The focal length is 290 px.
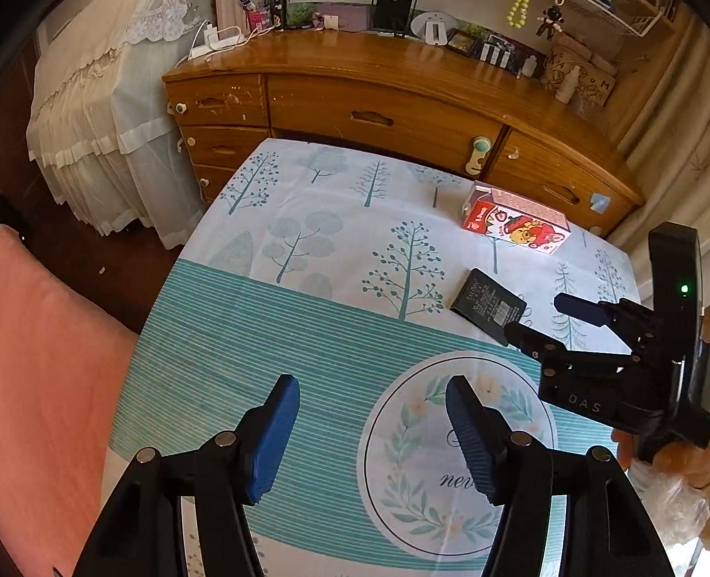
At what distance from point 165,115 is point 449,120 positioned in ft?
2.771

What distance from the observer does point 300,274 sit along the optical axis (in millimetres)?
298

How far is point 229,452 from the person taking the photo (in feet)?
0.231

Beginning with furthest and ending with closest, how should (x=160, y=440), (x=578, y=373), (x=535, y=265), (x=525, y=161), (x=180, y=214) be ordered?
1. (x=180, y=214)
2. (x=525, y=161)
3. (x=535, y=265)
4. (x=160, y=440)
5. (x=578, y=373)

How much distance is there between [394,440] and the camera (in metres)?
0.223

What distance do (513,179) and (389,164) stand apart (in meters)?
0.285

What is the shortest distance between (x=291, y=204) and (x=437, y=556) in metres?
0.410

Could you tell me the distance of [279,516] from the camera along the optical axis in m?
0.185

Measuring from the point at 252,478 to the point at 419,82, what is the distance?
1.899 feet

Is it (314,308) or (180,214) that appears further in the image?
(180,214)

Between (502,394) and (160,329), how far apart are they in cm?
35.7

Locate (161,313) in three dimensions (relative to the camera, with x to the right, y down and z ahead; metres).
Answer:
(-0.213, 0.023, 0.270)

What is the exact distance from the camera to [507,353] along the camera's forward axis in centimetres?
26.4

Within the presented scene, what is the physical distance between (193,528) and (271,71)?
0.736 metres

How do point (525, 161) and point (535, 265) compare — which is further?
point (525, 161)

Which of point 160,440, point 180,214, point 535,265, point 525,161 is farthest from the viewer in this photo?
point 180,214

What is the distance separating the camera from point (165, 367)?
24.3 centimetres

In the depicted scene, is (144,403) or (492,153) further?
(492,153)

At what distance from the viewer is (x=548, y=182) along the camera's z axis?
0.458 m

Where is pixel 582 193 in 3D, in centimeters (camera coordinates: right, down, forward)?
(45.2, -20.2, 43.4)

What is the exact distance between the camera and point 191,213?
0.999 meters

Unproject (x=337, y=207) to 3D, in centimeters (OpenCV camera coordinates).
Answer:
(-2.2, -9.8, 34.5)

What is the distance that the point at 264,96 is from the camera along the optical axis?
0.535 meters
